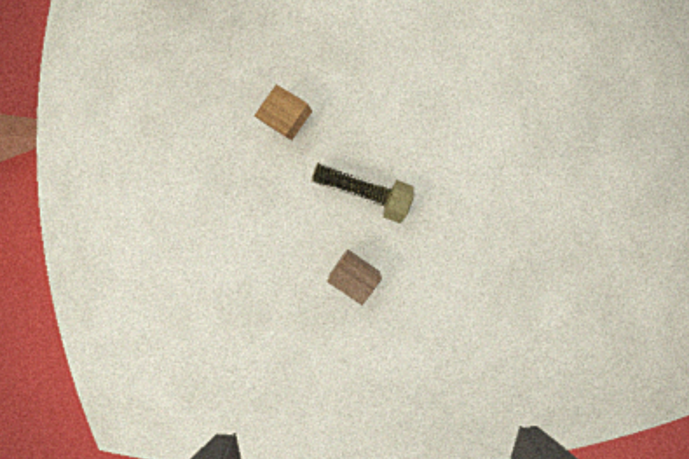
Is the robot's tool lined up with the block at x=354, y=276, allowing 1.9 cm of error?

Yes.

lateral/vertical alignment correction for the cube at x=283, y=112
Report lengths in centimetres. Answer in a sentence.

Slide 6.7 cm to the left and 14.7 cm up.

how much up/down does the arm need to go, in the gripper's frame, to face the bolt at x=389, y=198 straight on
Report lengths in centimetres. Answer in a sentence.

Go 7.3 cm up.

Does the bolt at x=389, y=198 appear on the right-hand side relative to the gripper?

Yes.

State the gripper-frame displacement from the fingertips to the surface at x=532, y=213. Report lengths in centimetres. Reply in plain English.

Should be 17.2 cm to the right, 6.3 cm up and 24.4 cm forward.

